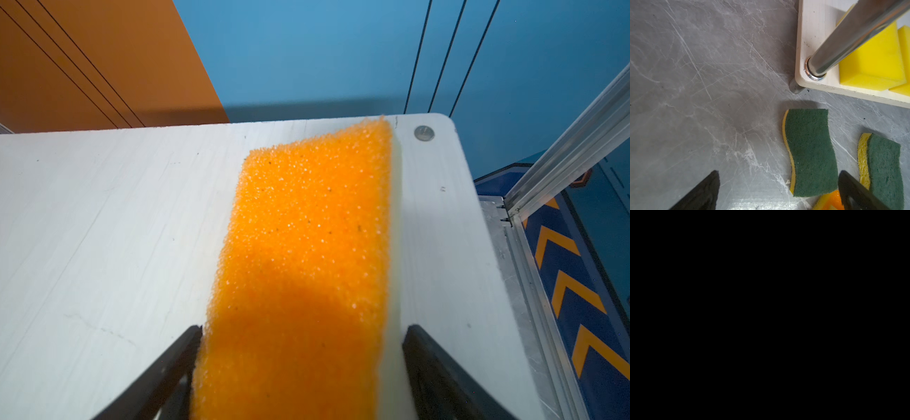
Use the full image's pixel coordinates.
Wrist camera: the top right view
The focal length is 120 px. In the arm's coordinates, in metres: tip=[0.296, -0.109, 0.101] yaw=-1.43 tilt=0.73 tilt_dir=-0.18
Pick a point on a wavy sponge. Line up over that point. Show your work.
Wavy sponge: pixel (811, 152)
Spot straight below the gripper: (761, 159)
Error right in the picture: about 0.067 m
Error up in the picture: about 0.010 m
Picture right, in the arm's axes = (cos(yaw), sin(yaw)) = (cos(-1.43), sin(-1.43)) = (0.140, -0.990)
Picture up, in the arm's axes = (-sin(yaw), cos(yaw)) = (0.990, 0.140)
Move = error right * picture right + error up * picture up = 0.067 * (0.140, -0.990) + 0.010 * (0.990, 0.140) = (0.019, -0.065) m
New position = tip + move = (0.296, -0.109) + (0.019, -0.065) = (0.315, -0.174) m
Distance to move = sqrt(0.019^2 + (-0.065)^2) = 0.068 m
Already lined up (within 0.02 m)? 0.068 >= 0.02, so no
